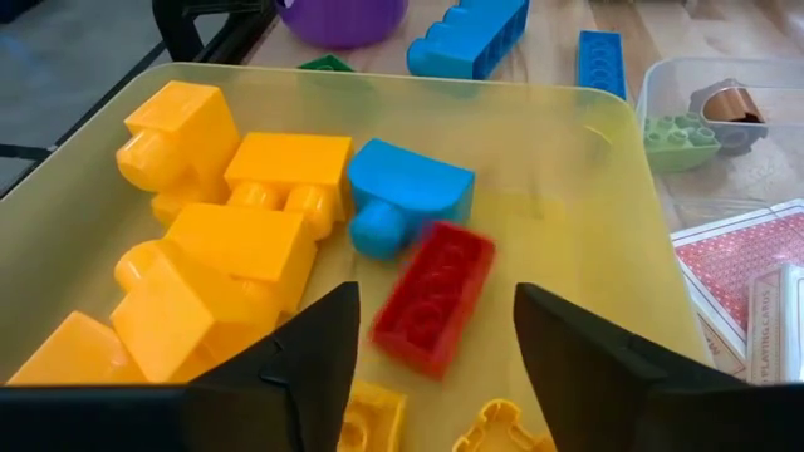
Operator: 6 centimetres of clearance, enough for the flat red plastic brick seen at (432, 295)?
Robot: yes
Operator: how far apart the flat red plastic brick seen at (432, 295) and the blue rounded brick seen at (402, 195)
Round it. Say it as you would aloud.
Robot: five centimetres
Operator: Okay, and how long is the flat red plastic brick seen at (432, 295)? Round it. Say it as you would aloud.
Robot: seven centimetres
